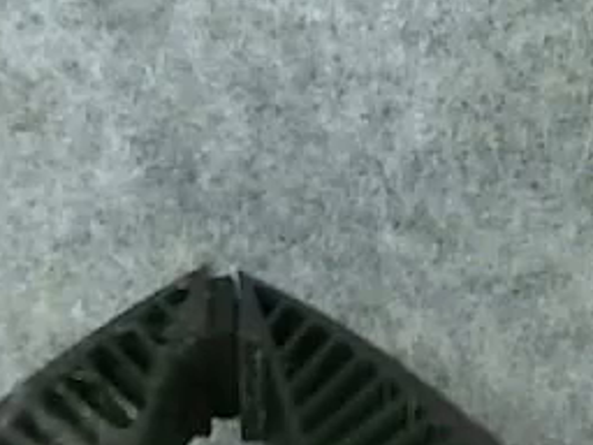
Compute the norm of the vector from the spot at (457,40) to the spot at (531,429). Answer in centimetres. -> 5.0 cm
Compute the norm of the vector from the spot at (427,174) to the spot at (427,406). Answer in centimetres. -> 3.9 cm
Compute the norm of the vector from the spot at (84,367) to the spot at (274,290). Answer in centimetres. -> 2.6 cm
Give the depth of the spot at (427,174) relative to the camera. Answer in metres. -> 0.134 m
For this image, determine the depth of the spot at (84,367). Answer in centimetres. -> 10.7 cm
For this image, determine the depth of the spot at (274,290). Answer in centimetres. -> 12.3 cm
